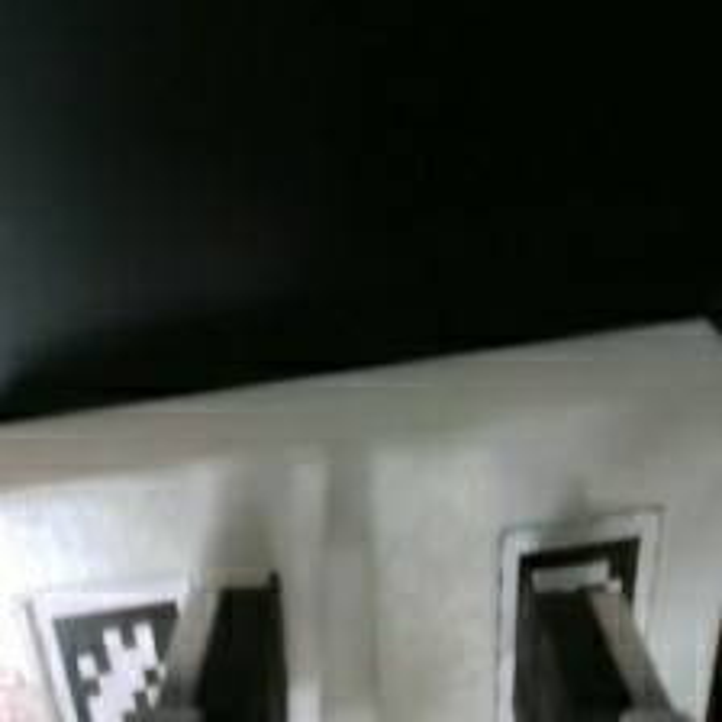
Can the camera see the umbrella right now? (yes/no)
No.
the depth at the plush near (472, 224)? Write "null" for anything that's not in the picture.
null
